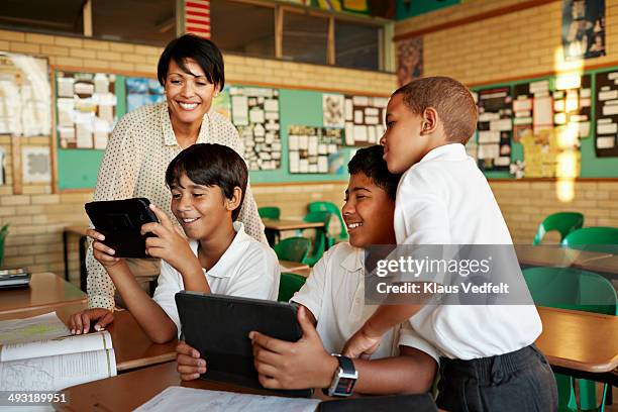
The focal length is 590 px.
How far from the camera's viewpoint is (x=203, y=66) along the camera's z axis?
79.0 inches

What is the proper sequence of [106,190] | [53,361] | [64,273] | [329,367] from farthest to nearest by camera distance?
[64,273] > [106,190] > [53,361] > [329,367]

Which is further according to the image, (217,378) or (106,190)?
(106,190)

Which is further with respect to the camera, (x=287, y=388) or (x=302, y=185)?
(x=302, y=185)

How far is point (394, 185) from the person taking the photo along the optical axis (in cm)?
139

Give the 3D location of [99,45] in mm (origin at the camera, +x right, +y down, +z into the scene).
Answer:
(-2053, -1568, 5750)

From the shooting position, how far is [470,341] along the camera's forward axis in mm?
1179

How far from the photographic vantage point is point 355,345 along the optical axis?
120 cm

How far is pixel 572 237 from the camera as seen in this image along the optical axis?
3.88 meters

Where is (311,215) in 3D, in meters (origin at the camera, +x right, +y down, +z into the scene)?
(0.03, 0.10, 6.12)

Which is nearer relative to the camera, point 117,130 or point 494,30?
point 117,130

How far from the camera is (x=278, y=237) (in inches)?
227

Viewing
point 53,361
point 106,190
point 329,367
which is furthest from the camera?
point 106,190

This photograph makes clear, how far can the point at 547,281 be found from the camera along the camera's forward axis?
2412 millimetres

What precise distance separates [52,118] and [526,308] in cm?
525

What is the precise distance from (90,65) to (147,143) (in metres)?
4.02

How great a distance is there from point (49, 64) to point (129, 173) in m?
4.00

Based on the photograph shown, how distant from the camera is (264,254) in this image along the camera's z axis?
180cm

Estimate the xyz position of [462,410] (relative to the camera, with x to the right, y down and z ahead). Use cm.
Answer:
(32, 43, 122)

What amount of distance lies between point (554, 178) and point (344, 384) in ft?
19.0

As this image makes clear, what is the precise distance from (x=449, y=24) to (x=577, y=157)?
7.61 ft

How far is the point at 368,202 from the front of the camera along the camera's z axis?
1.40 m

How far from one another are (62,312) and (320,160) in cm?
546
